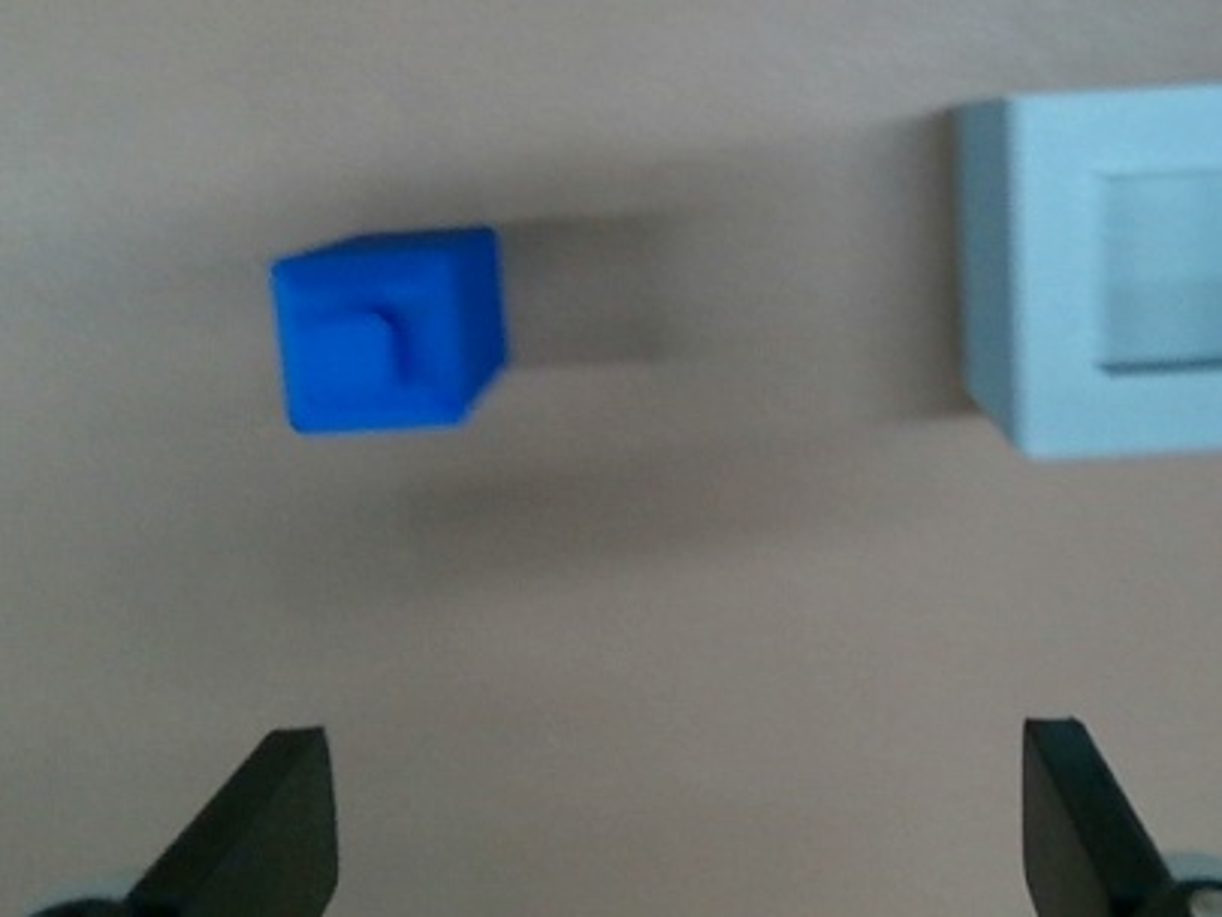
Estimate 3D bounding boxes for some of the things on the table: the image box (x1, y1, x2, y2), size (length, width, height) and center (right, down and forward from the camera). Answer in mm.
1. blue block: [272, 226, 507, 434]; [47, 47, 71]; [-55, -40, 331] mm

